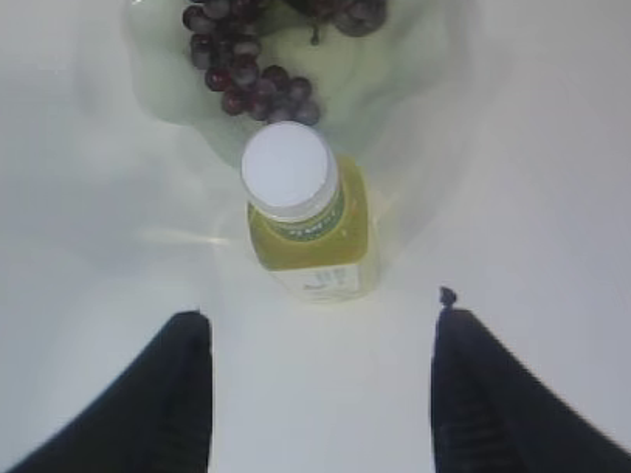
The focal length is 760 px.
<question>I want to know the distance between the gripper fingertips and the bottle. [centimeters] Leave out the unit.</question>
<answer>20.4</answer>
